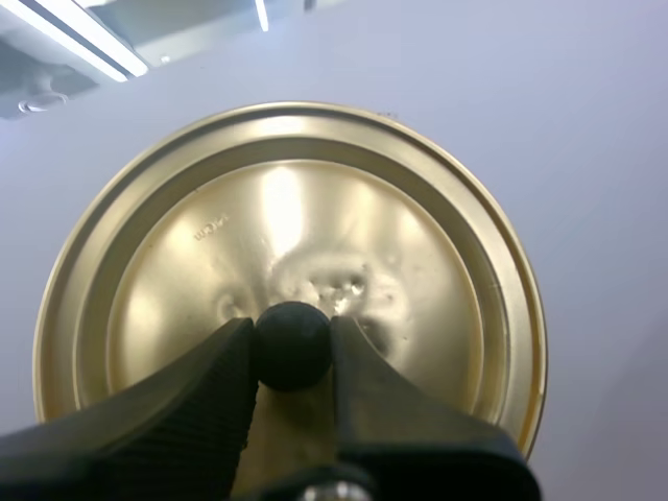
Guess how far point (x=482, y=60) is from the lens. Use m.
0.384

How far is point (x=482, y=60) to point (x=649, y=361)? Use m.
0.378

i need the depth for point (x=475, y=37)
Use m.
0.380

Roughly how far is point (x=609, y=159) from point (x=649, y=105) in the actual scene? Use m.
0.066

Point (x=580, y=245) is less than 0.2 metres from camera, true?
No

Which of point (x=385, y=99) or point (x=649, y=361) is the shorter distance from the camera?
point (x=385, y=99)

